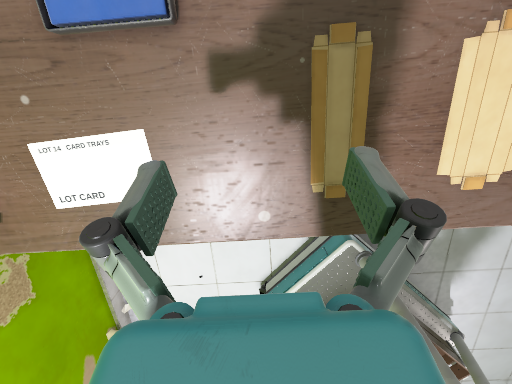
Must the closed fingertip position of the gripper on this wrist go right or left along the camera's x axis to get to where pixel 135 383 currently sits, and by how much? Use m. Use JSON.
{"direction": "left", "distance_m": 0.023}

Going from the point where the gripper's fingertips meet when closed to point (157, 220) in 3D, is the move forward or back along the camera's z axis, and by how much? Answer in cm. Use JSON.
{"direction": "back", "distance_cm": 1.8}

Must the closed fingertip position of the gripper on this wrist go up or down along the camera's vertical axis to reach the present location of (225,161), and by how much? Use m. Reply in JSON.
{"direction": "up", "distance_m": 0.021}

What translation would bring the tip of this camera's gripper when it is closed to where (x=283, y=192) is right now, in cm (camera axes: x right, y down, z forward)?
(3.0, 1.2, 13.8)

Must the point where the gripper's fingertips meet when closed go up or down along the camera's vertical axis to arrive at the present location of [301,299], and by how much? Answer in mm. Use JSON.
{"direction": "down", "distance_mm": 38}

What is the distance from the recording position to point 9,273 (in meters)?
0.801

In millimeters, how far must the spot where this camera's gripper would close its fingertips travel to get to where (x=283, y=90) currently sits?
134

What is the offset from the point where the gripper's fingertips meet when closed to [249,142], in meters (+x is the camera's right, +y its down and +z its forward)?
(-0.008, -0.040, 0.118)

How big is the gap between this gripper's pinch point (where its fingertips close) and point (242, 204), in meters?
0.147

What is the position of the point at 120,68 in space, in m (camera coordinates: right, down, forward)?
(-0.128, -0.117, 0.230)

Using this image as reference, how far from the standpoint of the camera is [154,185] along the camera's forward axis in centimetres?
11.6

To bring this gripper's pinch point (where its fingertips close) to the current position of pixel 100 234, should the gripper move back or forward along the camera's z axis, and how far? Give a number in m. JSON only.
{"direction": "back", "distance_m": 0.045}

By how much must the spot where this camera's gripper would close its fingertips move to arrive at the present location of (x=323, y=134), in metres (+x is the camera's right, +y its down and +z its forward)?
(0.068, -0.047, 0.112)

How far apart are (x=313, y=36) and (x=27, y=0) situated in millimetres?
252

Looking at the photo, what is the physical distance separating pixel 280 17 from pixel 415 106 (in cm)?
15.4

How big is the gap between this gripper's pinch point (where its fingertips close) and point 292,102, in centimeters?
13.3

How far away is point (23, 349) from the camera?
2.725 feet

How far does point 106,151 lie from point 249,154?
15.2 cm

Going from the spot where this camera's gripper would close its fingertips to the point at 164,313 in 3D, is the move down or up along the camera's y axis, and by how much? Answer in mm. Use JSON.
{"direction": "down", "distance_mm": 46}

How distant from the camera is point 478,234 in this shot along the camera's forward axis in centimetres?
120.0
